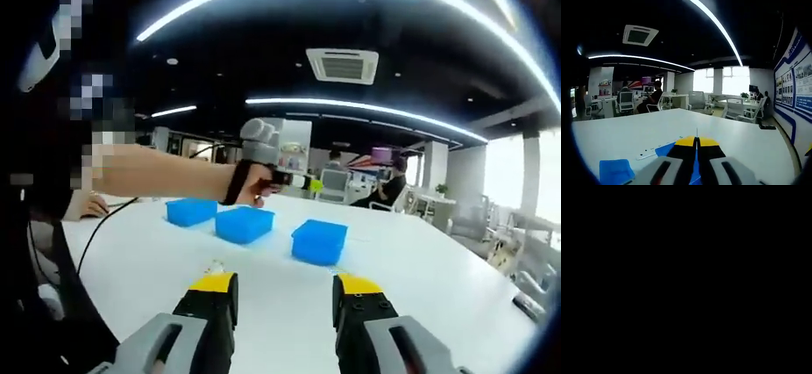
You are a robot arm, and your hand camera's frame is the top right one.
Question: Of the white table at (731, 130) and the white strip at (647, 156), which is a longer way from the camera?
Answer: the white table

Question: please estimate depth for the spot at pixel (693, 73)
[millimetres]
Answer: around 5366 mm

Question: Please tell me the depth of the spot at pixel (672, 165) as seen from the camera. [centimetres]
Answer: around 4.5 cm

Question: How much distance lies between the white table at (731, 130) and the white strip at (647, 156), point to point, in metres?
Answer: around 0.498 m

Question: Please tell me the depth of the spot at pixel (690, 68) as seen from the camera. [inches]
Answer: around 195.4 in

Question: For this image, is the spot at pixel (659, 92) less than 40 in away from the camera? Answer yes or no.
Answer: no

